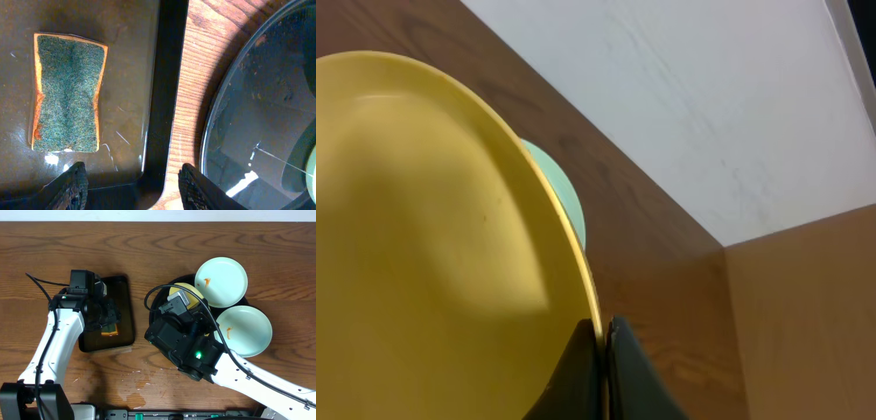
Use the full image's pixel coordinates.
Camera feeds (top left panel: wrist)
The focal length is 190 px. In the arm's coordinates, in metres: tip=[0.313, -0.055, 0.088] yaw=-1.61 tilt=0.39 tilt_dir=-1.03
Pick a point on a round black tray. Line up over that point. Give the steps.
Round black tray: pixel (261, 117)
Spot straight below the gripper: (99, 117)
Offset right in the image ≈ 0.210 m
Offset up in the image ≈ -0.017 m
Image right, in the arm's axes = (cos(yaw), sin(yaw)) = (cos(-1.61), sin(-1.61)) = (-0.039, -0.999)
Image up, in the arm's axes = (-sin(yaw), cos(yaw)) = (0.999, -0.039)
Move = offset right × image right + offset up × image up = 0.210 × (-0.039, -0.999) + (-0.017) × (0.999, -0.039) = (-0.025, -0.209) m
Target = tip + move = (0.313, -0.055) + (-0.025, -0.209) = (0.288, -0.264) m
Length of the move = √((-0.025)² + (-0.209)²) = 0.210 m
Lined up before the move (within 0.02 m)? 0.210 ≥ 0.02, so no
